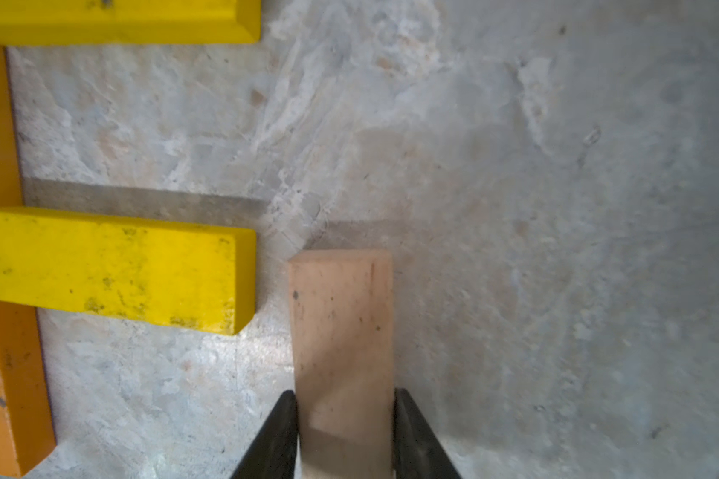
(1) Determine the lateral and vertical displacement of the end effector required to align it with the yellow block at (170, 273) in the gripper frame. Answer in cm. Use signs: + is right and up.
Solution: (-5.3, 3.9)
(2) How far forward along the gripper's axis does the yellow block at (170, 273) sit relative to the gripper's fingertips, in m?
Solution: 0.012
